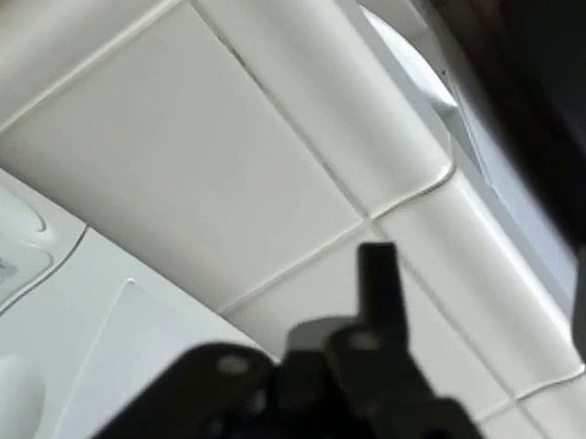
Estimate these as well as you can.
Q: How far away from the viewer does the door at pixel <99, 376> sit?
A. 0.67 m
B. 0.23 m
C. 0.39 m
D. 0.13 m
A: C. 0.39 m
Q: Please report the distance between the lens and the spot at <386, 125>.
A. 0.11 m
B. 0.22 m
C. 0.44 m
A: C. 0.44 m
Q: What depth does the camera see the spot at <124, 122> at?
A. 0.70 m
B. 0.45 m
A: B. 0.45 m
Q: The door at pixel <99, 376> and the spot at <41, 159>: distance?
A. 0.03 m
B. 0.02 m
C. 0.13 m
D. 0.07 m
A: C. 0.13 m
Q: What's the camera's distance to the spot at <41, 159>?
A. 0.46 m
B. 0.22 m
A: A. 0.46 m
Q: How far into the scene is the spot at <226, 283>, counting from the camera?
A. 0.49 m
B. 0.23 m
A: A. 0.49 m
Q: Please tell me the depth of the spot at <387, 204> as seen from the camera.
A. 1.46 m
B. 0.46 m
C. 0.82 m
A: B. 0.46 m
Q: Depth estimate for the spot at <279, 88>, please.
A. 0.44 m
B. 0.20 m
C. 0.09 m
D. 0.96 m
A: A. 0.44 m
